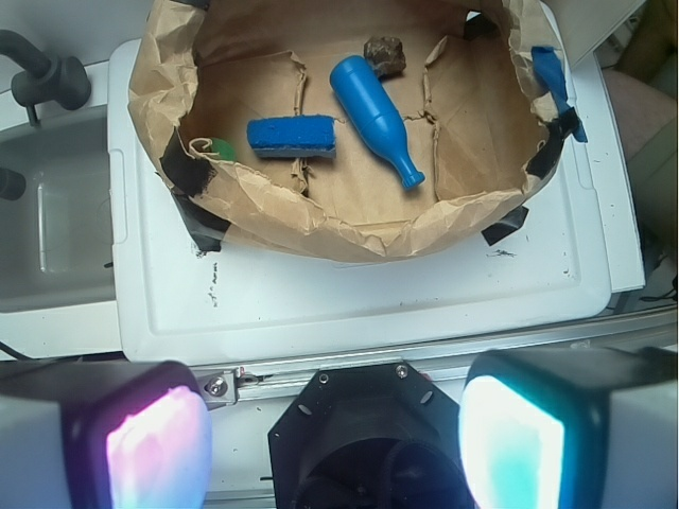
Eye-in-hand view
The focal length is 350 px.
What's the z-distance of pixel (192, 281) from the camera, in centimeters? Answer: About 28.5 cm.
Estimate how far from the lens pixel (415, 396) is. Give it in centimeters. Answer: About 25.7 cm.
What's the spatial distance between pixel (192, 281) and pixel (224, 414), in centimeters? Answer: About 11.9 cm.
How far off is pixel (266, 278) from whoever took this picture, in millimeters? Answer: About 283 mm.
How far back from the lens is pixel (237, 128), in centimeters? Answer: About 28.9 cm.
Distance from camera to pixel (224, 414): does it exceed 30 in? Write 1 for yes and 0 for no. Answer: 0
